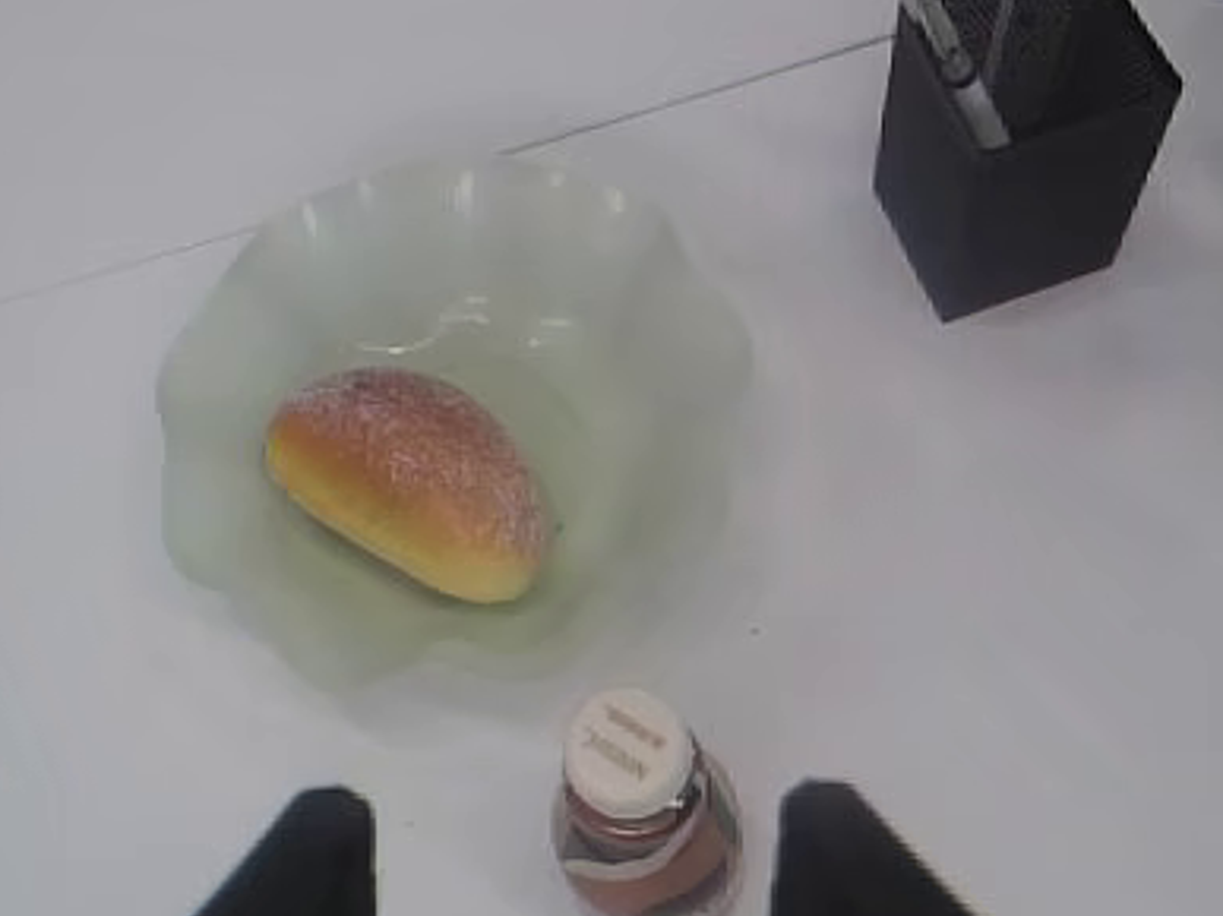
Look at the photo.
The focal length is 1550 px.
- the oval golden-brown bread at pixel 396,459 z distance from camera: 21.3 inches
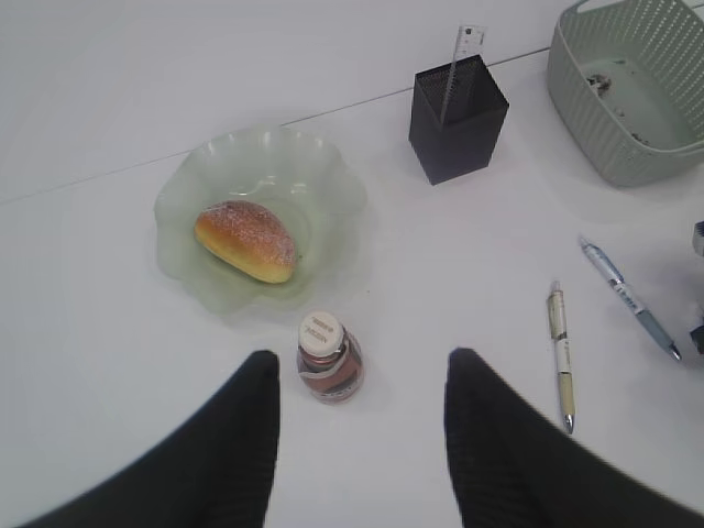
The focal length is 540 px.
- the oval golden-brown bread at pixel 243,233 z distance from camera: 21.0 inches
